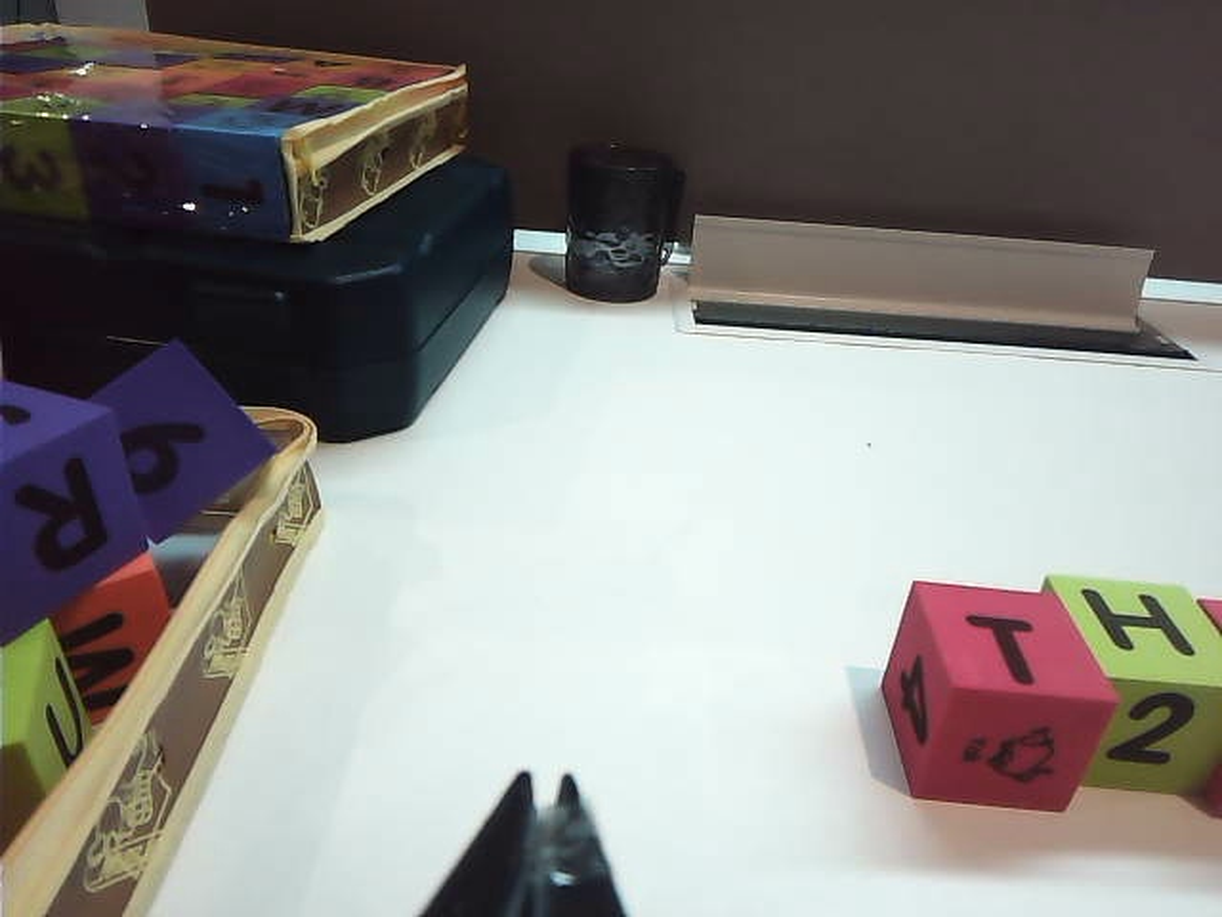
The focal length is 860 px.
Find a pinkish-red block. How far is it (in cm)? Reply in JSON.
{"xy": [999, 696], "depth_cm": 25.9}
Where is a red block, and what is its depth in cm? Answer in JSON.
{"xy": [111, 625], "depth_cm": 27.1}
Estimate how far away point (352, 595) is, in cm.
34.7
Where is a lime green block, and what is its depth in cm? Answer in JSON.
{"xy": [1156, 644], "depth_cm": 28.1}
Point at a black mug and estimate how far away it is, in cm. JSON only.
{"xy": [625, 190], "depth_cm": 62.1}
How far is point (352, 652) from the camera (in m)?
0.320
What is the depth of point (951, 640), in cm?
27.5
